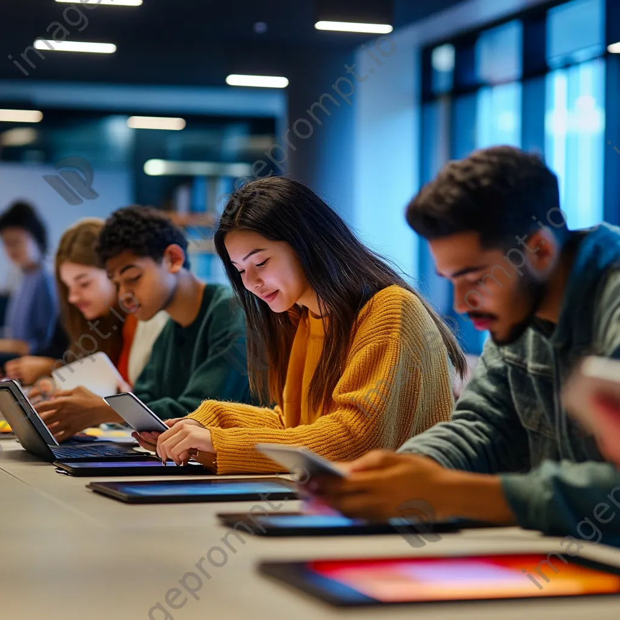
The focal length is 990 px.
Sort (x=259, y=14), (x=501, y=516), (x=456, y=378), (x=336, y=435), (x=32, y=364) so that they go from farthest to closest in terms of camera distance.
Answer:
(x=259, y=14), (x=32, y=364), (x=456, y=378), (x=336, y=435), (x=501, y=516)

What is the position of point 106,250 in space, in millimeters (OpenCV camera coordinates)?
(-635, -186, 3072)

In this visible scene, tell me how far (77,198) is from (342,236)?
7558 mm

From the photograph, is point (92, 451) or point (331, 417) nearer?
point (331, 417)

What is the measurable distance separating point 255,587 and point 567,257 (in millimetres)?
658

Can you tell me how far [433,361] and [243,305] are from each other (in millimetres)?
574

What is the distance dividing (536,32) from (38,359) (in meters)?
4.49

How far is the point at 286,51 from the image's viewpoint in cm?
731

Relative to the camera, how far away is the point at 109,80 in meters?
8.93

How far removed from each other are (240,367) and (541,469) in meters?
1.74

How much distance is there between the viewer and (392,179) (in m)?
8.70

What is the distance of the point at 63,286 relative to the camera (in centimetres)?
385

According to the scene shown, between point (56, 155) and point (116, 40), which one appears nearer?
point (116, 40)

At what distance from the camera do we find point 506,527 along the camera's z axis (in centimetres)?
147

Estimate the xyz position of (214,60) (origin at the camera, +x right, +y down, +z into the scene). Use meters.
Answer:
(-0.78, -2.04, 8.09)

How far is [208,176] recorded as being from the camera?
31.7ft

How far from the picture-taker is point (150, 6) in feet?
20.7

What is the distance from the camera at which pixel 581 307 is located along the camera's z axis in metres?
1.40

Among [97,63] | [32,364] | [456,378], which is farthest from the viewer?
[97,63]

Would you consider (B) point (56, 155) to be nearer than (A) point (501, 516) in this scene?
No

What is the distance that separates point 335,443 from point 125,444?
2.85 ft

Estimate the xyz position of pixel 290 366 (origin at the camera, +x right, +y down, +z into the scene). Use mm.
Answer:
(-48, 140, 2459)

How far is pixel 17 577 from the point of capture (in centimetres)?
119
